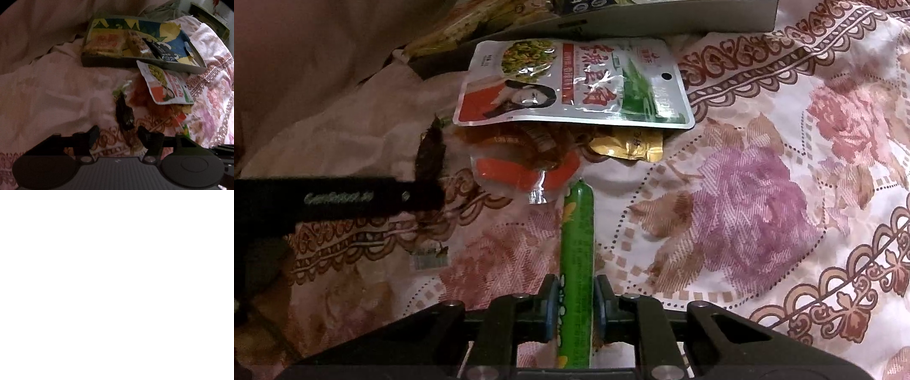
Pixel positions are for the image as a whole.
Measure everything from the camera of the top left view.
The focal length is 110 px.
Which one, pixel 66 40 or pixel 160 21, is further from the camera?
pixel 160 21

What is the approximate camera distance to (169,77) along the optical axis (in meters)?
0.211

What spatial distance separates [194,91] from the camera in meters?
0.247

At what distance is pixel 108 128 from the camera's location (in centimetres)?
15.5

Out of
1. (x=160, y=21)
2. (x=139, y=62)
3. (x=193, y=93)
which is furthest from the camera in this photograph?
(x=160, y=21)

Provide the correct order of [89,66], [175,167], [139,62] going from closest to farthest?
[175,167] < [139,62] < [89,66]

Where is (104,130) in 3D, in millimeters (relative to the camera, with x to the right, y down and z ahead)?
(-20, 42, 154)

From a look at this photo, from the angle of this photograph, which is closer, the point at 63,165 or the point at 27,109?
the point at 63,165

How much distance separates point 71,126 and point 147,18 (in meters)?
0.453

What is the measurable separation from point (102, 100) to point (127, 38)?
7.59 inches

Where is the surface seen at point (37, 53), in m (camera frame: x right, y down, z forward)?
(-0.231, -0.135, 0.221)

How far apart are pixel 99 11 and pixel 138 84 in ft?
1.078

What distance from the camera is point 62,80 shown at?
171 mm

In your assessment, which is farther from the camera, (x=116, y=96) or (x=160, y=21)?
(x=160, y=21)

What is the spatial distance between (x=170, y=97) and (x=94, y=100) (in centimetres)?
12.6

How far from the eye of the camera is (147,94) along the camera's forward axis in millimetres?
182

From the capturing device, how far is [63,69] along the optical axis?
0.187 metres

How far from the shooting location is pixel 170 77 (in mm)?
215

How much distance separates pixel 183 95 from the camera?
20.6 centimetres

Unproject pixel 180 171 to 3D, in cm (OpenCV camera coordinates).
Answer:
(3.4, 3.9, 4.3)

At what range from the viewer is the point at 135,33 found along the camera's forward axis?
0.847 feet

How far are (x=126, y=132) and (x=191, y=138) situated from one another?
15.0cm

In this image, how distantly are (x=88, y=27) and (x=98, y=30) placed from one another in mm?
46
